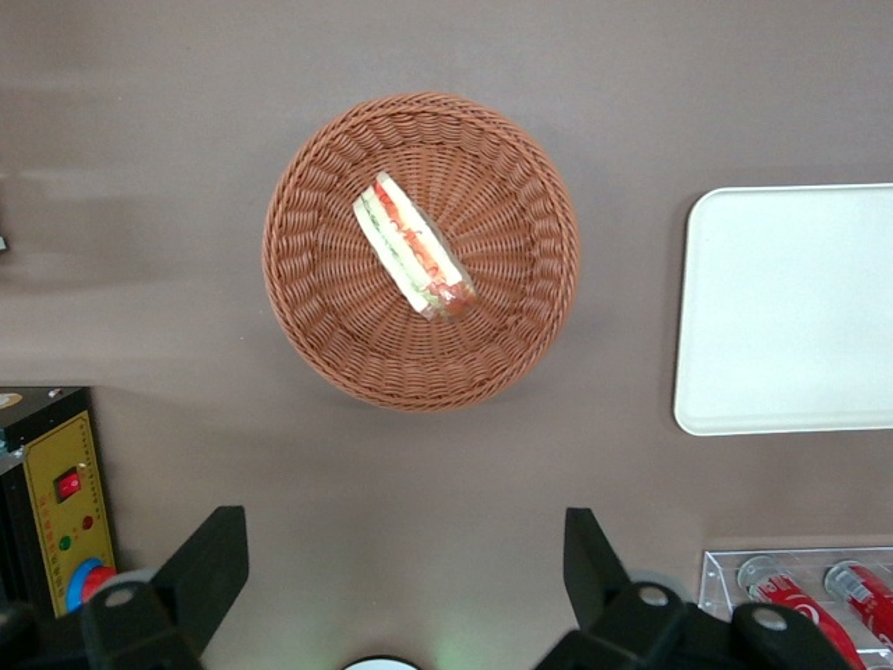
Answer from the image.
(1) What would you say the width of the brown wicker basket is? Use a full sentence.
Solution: The brown wicker basket is approximately 289 millimeters in width.
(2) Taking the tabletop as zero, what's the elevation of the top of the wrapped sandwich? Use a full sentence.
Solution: The top of the wrapped sandwich is 130 millimeters above the tabletop.
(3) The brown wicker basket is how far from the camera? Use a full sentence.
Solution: From the lens, the brown wicker basket is about 530 millimeters away.
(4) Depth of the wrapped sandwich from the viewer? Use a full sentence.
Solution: The z-distance from the camera to the wrapped sandwich is 461 millimeters.
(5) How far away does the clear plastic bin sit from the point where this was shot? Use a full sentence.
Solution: The camera sees the clear plastic bin at a depth of 652 millimeters.
